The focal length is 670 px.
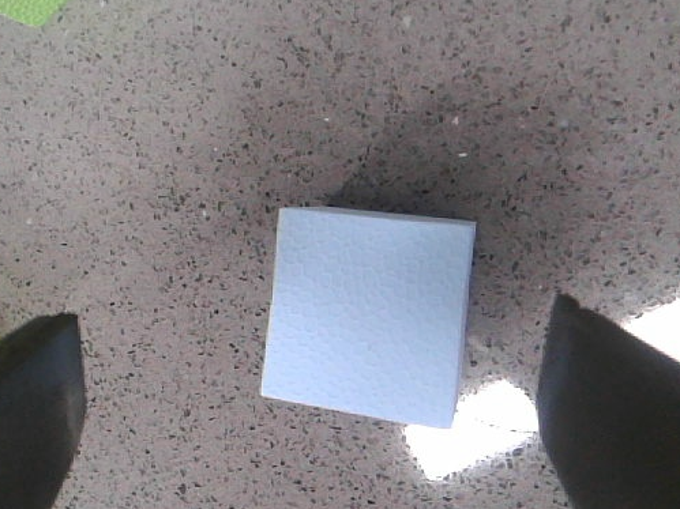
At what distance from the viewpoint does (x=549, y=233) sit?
0.249m

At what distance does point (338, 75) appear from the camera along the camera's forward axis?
262mm

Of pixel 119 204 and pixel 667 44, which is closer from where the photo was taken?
pixel 667 44

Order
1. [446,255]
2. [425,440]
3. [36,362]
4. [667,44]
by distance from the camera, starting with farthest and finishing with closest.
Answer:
1. [425,440]
2. [667,44]
3. [446,255]
4. [36,362]

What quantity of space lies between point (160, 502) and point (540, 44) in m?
0.240

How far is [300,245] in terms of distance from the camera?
205 mm

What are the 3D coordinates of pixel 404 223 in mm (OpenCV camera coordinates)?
(19, -9, 198)

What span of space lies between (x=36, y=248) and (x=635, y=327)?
24.7cm

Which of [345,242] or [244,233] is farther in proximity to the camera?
[244,233]

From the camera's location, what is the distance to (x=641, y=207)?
24.2cm

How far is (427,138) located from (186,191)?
10.3cm

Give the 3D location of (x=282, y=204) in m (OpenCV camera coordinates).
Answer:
(-0.023, -0.020, 0.270)

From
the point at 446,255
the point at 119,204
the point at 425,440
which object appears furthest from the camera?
the point at 119,204

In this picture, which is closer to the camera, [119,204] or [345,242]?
[345,242]

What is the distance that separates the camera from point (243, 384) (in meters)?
0.279

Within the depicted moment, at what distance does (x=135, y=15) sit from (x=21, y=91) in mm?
65

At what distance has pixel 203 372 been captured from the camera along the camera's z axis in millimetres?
282

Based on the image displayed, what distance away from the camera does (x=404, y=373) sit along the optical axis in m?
0.201

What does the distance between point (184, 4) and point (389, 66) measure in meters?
0.092

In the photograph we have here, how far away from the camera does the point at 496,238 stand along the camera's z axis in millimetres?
253

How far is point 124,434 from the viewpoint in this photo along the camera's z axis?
292 millimetres

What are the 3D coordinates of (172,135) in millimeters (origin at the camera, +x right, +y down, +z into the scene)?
(-71, -51, 279)
